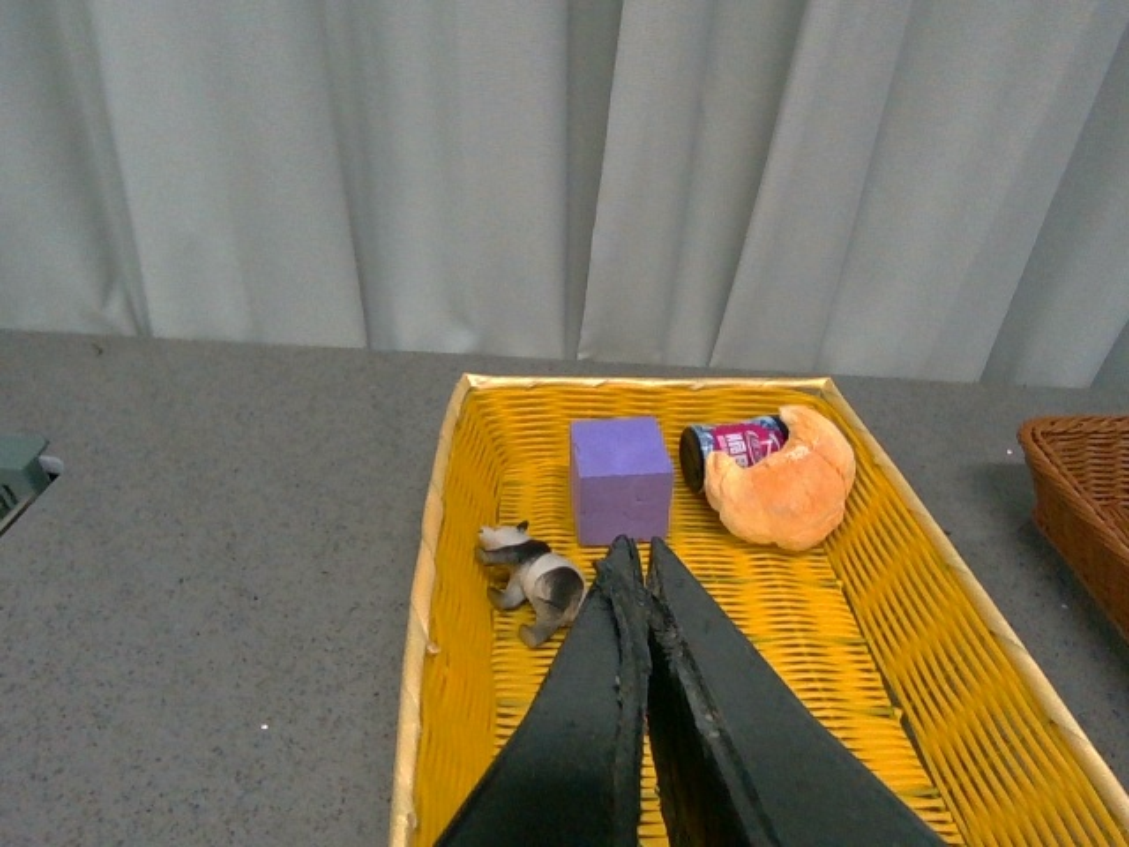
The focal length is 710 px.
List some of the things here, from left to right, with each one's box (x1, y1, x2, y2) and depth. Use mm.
yellow tray: [390, 374, 1129, 847]; 399 mm
purple cube: [570, 416, 674, 545]; 419 mm
purple can: [679, 416, 789, 492]; 474 mm
brown woven basket: [1020, 415, 1129, 641]; 504 mm

